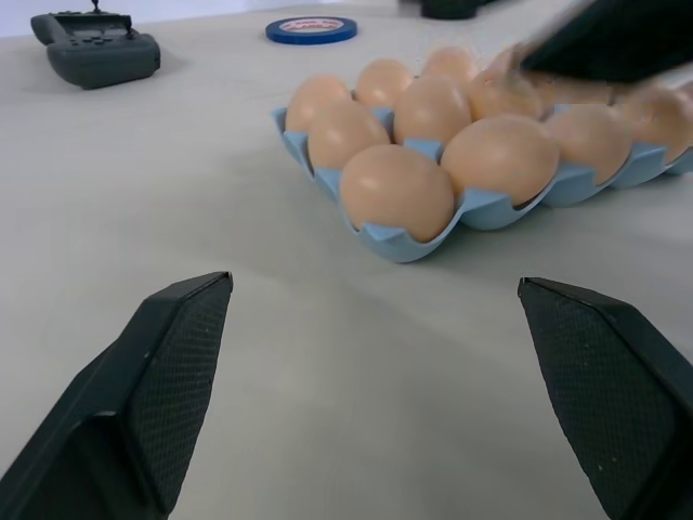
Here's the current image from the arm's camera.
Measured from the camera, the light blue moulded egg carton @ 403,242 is 176 mm away.
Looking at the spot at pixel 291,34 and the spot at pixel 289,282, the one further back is the spot at pixel 291,34.
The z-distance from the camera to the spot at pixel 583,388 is 77 mm.
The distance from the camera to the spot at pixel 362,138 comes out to 202 mm.
